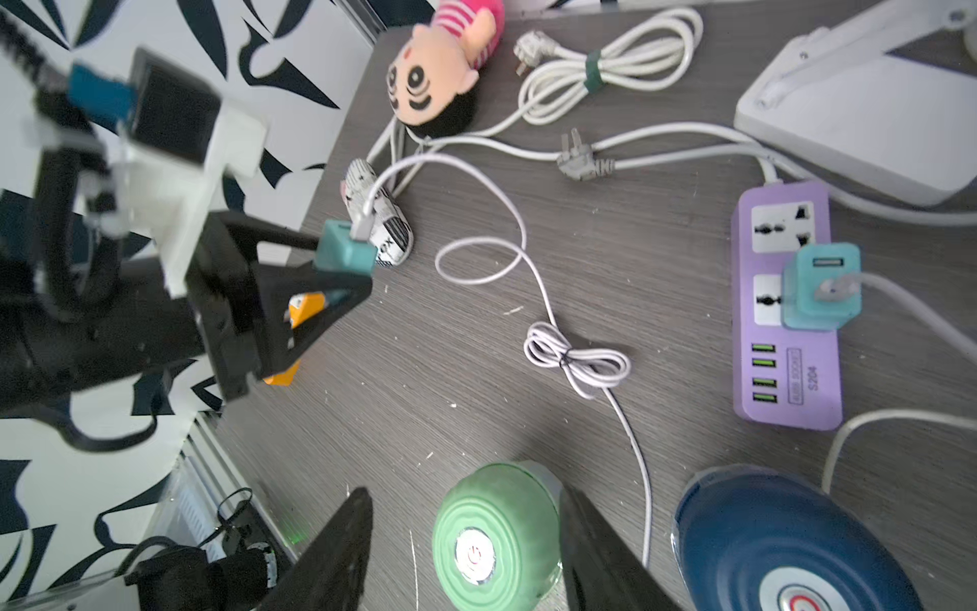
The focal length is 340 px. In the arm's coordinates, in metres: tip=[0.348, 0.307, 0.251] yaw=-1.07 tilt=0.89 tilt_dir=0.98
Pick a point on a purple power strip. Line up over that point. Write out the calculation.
Purple power strip: pixel (782, 370)
Where the gripper would land: (608, 449)
Error right in the image ≈ 0.118 m
Error up in the image ≈ 0.051 m
Image right, in the arm's axes = (cos(yaw), sin(yaw)) = (cos(-1.07), sin(-1.07)) = (0.480, -0.877)
Image up, in the arm's axes = (-sin(yaw), cos(yaw)) = (0.877, 0.480)
Move = error right × image right + error up × image up = 0.118 × (0.480, -0.877) + 0.051 × (0.877, 0.480) = (0.101, -0.079) m
New position = tip + move = (0.348, 0.307) + (0.101, -0.079) = (0.449, 0.228) m
Length of the move = √(0.101² + (-0.079)²) = 0.128 m
Lined up before moving (within 0.02 m)? 0.128 ≥ 0.02, so no
